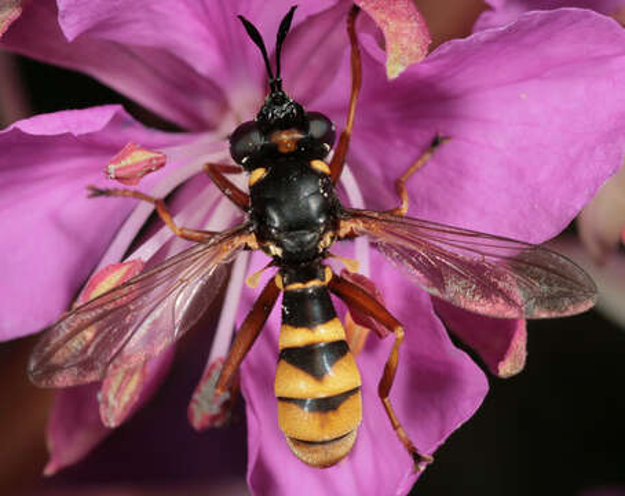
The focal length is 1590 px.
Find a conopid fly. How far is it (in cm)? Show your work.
Position in the image: (302, 276)
Edge pixels: (46, 334), (578, 267)
Size in pixels = √((578 − 46)² + (334 − 267)²) = 536 px
Real size ≈ 1.8 cm
Depth = focal length × real size / size in pixels = 1590 × 1.8 / 536 = 5.3 cm
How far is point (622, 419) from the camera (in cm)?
7.1
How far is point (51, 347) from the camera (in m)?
0.050
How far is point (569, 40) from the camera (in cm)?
5.1
